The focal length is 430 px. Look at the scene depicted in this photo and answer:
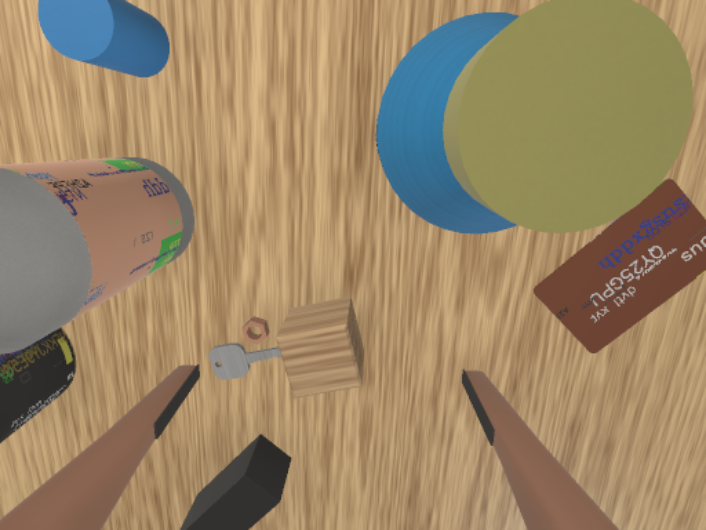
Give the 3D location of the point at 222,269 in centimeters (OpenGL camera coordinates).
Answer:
(-7.3, -0.3, -23.7)

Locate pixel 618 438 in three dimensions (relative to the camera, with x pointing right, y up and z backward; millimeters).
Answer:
(159, -103, -254)

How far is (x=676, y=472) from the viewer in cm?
25.9

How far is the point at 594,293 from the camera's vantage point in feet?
0.751

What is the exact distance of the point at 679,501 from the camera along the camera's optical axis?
0.264 meters

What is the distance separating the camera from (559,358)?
0.792 feet

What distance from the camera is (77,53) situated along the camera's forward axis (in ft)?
0.543

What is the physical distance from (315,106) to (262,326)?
0.393ft

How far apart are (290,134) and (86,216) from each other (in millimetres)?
103

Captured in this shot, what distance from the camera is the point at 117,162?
0.195 m

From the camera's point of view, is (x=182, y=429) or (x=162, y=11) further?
(x=182, y=429)

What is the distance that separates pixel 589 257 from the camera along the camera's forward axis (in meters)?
0.224

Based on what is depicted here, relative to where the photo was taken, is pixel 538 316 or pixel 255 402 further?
pixel 255 402

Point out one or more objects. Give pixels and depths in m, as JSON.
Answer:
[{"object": "key", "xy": [236, 359], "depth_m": 0.249}, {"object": "block", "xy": [321, 348], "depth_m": 0.203}, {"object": "cylinder", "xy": [106, 35], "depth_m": 0.163}, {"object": "bottle", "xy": [535, 116], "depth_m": 0.056}, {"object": "nut", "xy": [251, 334], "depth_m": 0.244}, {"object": "card", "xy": [629, 268], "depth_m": 0.224}]

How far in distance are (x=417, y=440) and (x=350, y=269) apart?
0.383ft

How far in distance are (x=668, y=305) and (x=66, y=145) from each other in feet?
1.084

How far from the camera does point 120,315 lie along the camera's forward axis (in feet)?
0.813

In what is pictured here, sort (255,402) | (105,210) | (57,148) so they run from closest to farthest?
(105,210), (57,148), (255,402)
